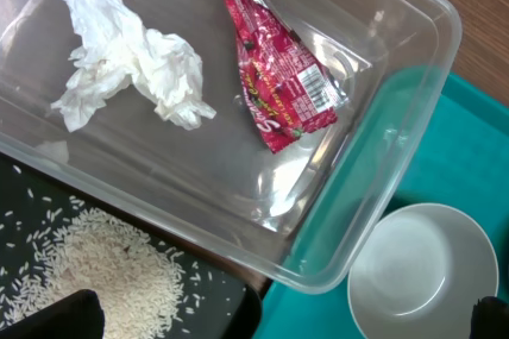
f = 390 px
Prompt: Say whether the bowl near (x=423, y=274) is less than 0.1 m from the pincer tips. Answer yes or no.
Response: no

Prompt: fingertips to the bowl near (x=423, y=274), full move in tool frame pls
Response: 0.117 m right; 0.150 m down; 0.191 m forward

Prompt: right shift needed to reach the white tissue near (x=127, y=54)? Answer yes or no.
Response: no

